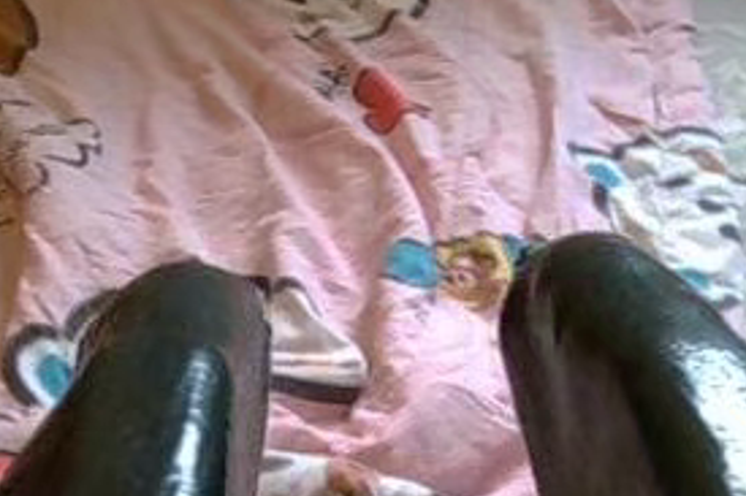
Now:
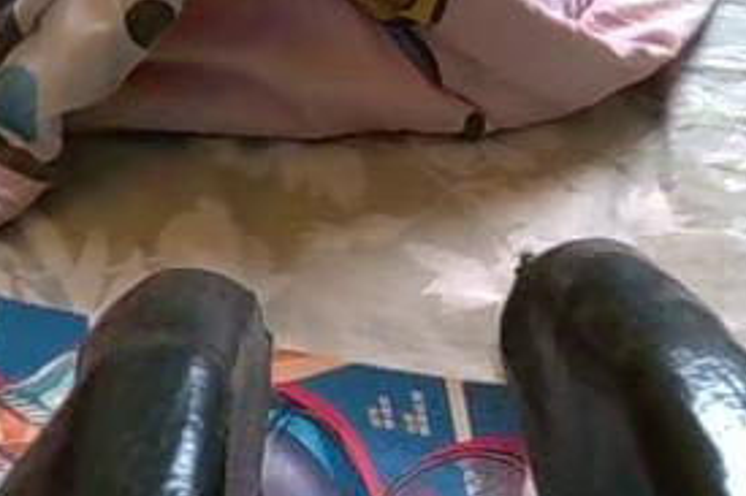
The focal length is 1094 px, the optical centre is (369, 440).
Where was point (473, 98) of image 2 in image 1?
out of view
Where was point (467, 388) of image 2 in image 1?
out of view
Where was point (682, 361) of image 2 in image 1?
on the gripper
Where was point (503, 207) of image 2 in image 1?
out of view
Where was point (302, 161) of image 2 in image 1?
out of view
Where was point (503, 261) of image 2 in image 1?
out of view
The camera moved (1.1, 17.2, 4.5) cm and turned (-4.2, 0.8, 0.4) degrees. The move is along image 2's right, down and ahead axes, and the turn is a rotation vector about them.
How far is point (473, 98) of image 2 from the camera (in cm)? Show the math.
Match in image 1: out of view, so can't triangulate
Depth ≈ 41.7 cm
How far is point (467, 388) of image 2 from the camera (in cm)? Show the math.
Match in image 1: out of view, so can't triangulate
Depth ≈ 32.0 cm
